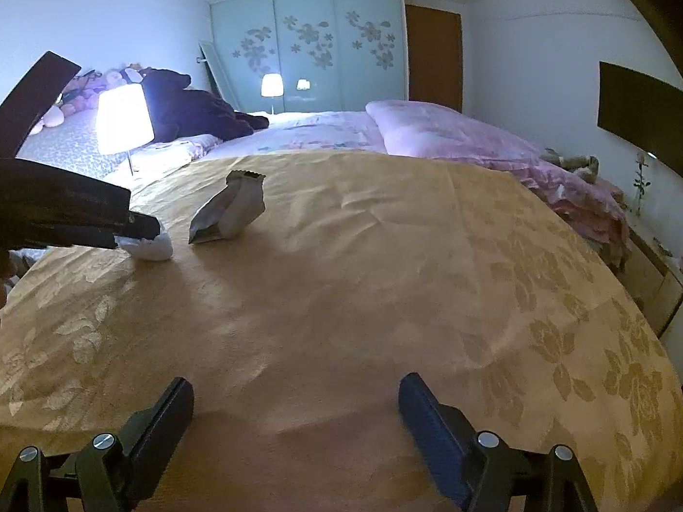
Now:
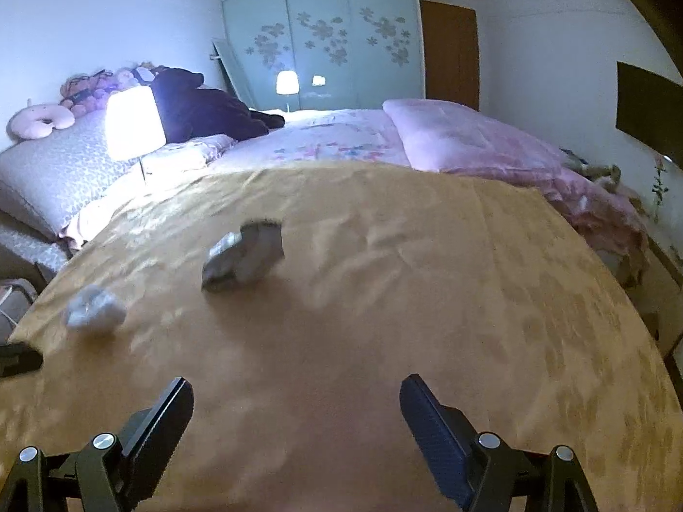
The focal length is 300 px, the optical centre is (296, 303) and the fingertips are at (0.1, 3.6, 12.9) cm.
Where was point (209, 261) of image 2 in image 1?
[196, 216]
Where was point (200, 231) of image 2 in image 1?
[187, 203]
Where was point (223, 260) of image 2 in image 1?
[209, 214]
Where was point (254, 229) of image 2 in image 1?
[238, 180]
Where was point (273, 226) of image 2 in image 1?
[254, 177]
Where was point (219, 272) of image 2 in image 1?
[205, 225]
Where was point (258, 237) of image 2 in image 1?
[241, 187]
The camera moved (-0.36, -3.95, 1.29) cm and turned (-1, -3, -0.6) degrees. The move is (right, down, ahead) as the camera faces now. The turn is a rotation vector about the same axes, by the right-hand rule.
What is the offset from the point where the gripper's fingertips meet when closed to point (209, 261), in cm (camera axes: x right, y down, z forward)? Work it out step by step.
Match in image 1: (196, 216)
Lens distortion: too large to triangulate
Estimated depth ≈ 19.0 cm
Right of the camera ≈ -5.7 cm
Down from the camera ≈ -2.7 cm
From the fingertips = (right, down, depth) − fingertips = (-5.7, -2.7, 19.0) − (0.1, 3.6, 12.9) = (-5.8, -6.3, 6.1) cm
Would closing now pinch that exact spot? no
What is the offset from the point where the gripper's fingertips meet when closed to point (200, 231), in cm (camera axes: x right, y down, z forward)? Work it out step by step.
Match in image 1: (187, 203)
Lens distortion: too large to triangulate
Estimated depth ≈ 26.9 cm
Right of the camera ≈ -9.1 cm
Down from the camera ≈ -6.8 cm
From the fingertips = (right, down, depth) − fingertips = (-9.1, -6.8, 26.9) − (0.1, 3.6, 12.9) = (-9.2, -10.4, 14.0) cm
Would closing now pinch that exact spot? no
